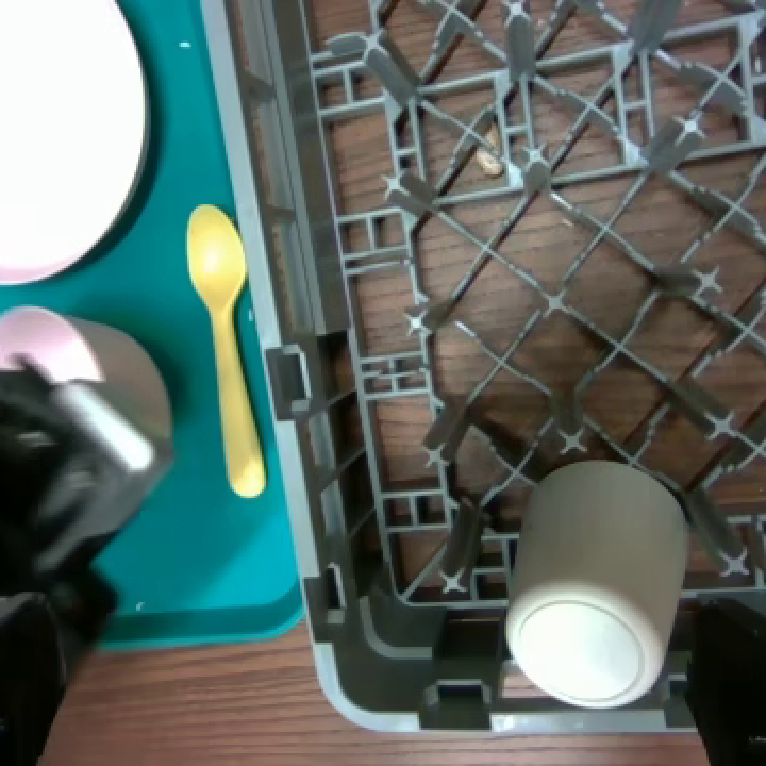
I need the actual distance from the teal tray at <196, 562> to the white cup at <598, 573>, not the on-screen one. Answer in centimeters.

The real-world distance between the teal tray at <196, 562> and the white cup at <598, 573> is approximately 25.0 centimeters.

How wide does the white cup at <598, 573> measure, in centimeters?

A grasp on the white cup at <598, 573> requires a jaw opening of about 6.1 centimeters.

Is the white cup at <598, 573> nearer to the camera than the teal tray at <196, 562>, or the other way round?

Between the teal tray at <196, 562> and the white cup at <598, 573>, the one that comes first in depth is the white cup.

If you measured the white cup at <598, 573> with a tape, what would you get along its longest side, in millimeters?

From one end to the other, the white cup at <598, 573> is roughly 103 millimeters.

